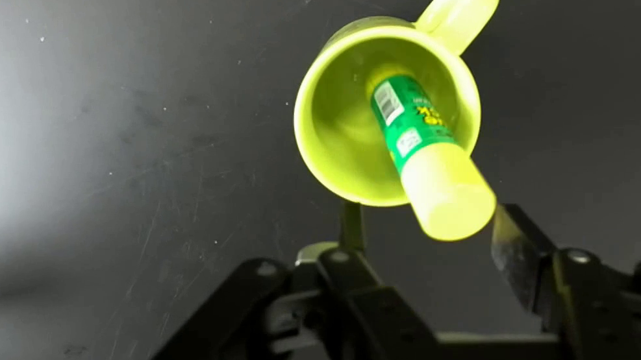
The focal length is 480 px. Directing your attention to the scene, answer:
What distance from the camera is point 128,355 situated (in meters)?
0.413

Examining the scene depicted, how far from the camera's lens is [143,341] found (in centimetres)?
40.6

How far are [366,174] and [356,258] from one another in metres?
0.145

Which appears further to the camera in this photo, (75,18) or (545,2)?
(75,18)

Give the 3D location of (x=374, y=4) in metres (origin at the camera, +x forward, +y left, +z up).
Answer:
(0.291, -0.033, 0.108)

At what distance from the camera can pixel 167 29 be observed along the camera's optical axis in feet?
1.002

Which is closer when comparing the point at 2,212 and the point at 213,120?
the point at 213,120

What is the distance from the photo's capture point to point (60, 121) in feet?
1.095

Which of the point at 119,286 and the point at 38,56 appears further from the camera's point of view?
the point at 119,286

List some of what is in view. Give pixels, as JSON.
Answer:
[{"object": "glue stick", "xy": [418, 124]}]

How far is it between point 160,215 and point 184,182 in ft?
0.109

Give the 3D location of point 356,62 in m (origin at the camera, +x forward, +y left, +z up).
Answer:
(0.287, -0.022, 0.071)

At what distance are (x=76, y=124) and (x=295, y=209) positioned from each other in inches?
6.26

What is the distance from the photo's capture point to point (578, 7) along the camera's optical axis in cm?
28.4

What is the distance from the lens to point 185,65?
31.3cm

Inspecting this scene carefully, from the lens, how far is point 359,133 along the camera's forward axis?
0.299 metres

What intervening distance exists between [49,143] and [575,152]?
363 mm

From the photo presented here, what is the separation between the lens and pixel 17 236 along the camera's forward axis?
1.220 feet
